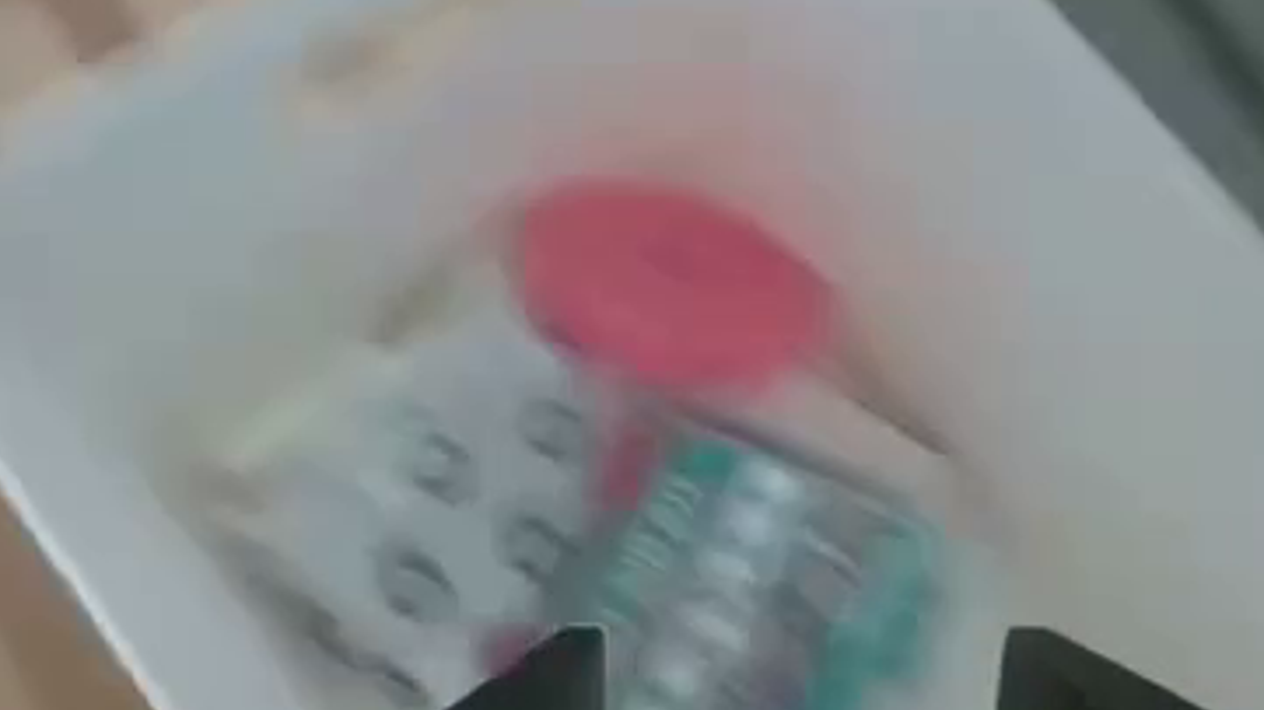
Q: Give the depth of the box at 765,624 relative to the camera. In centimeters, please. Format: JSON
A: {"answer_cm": 43.5}
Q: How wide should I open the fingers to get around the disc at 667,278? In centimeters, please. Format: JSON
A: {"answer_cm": 8.5}
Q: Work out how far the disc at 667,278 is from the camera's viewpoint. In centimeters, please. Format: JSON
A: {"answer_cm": 46.0}
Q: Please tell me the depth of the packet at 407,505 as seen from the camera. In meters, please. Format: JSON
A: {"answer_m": 0.472}
